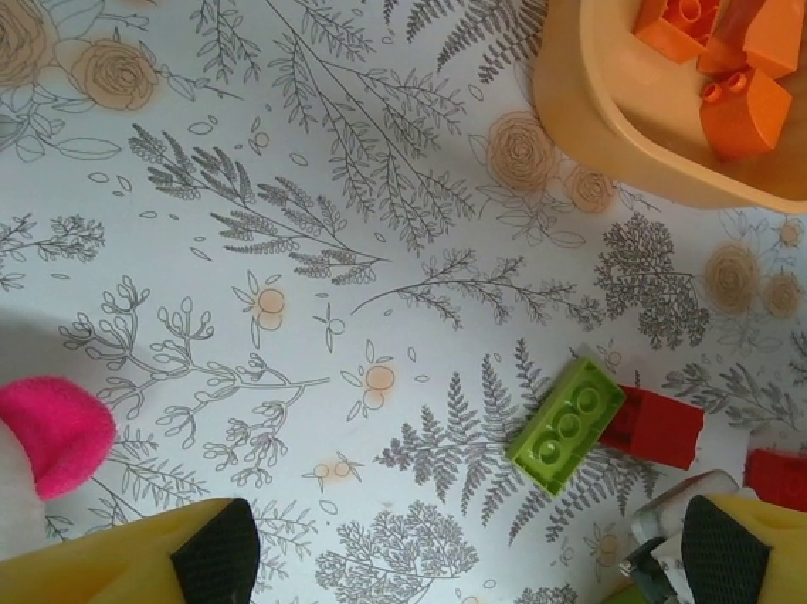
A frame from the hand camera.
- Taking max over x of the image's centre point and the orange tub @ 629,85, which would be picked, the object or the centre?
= the object
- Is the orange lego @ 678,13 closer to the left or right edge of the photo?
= right
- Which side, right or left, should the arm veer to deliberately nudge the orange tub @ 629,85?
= right
